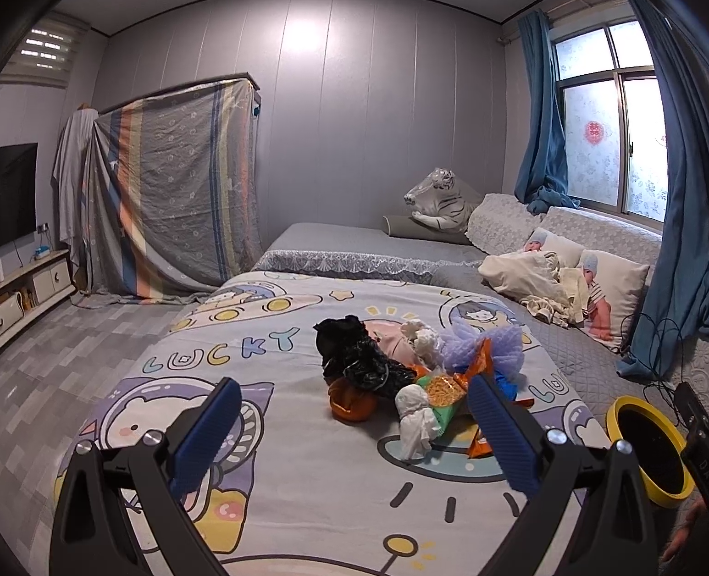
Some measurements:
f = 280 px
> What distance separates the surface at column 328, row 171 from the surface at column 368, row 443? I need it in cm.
Approximately 226.7 centimetres.
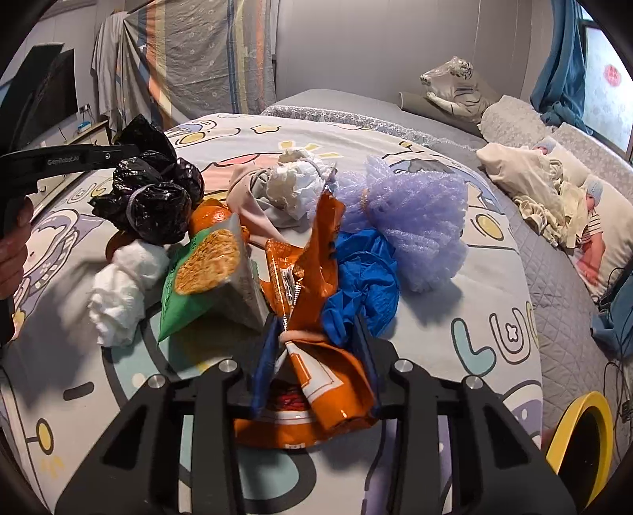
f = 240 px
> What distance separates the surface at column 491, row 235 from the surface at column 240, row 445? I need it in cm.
Approximately 30.4 centimetres.
